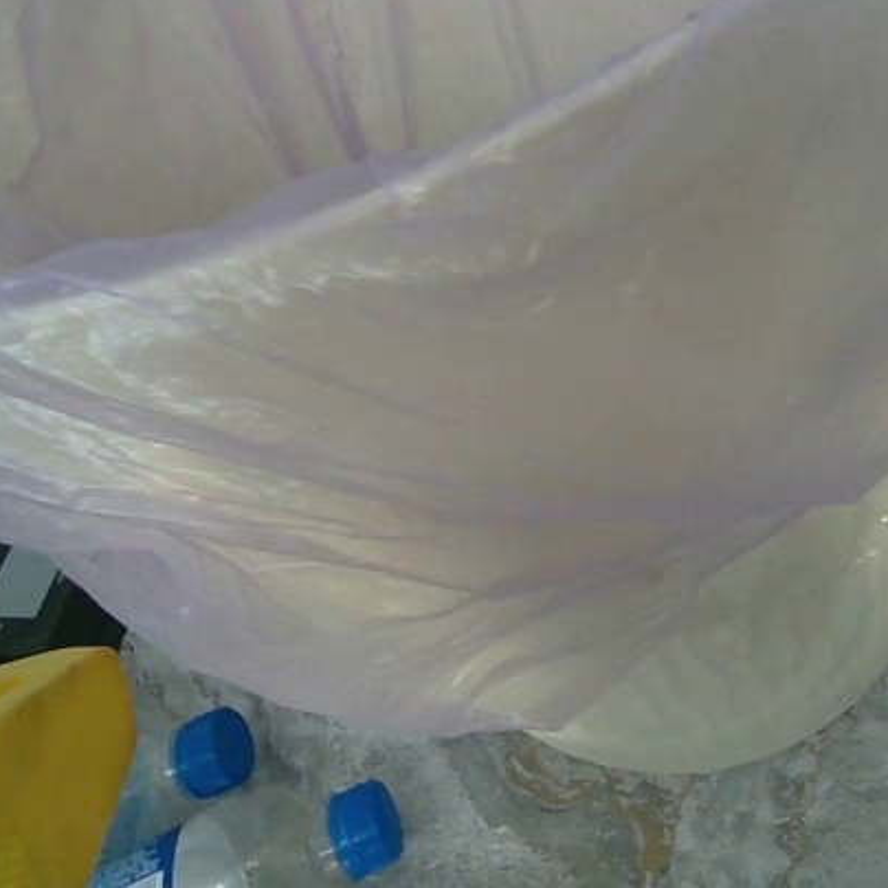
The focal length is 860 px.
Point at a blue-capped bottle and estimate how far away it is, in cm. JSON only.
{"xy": [260, 838], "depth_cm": 34.1}
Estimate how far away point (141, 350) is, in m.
0.083
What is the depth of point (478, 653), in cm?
13.2
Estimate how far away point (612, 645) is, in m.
0.150
